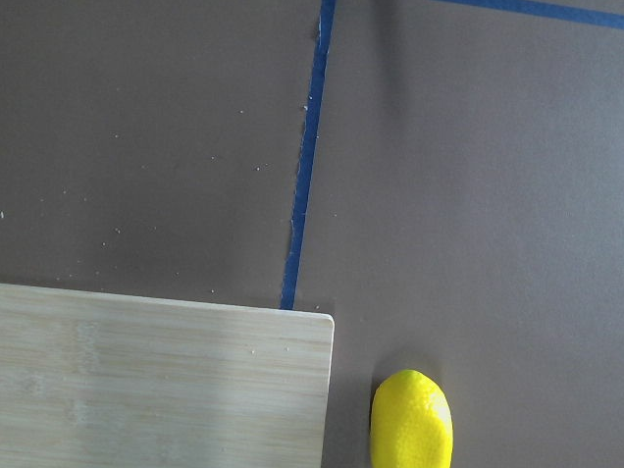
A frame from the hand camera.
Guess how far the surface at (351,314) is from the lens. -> Around 340 millimetres.
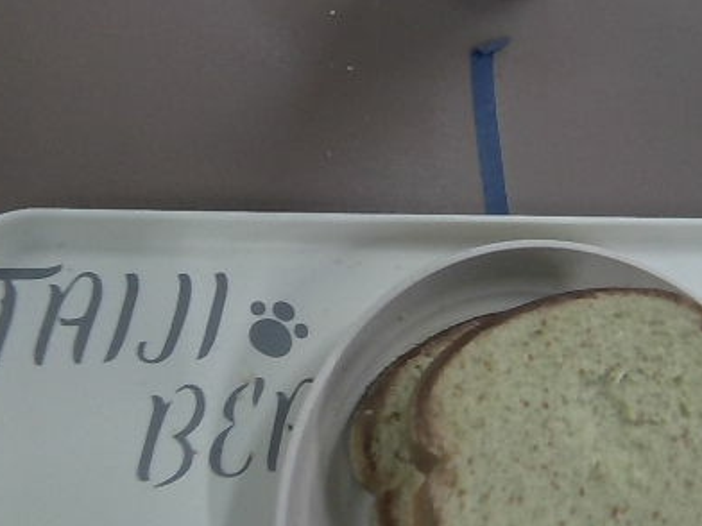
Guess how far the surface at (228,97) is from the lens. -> Around 305 millimetres.
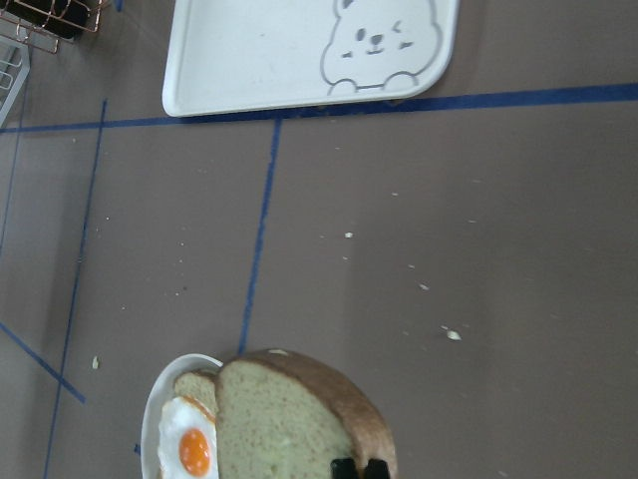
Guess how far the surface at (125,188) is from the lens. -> Around 637 millimetres.
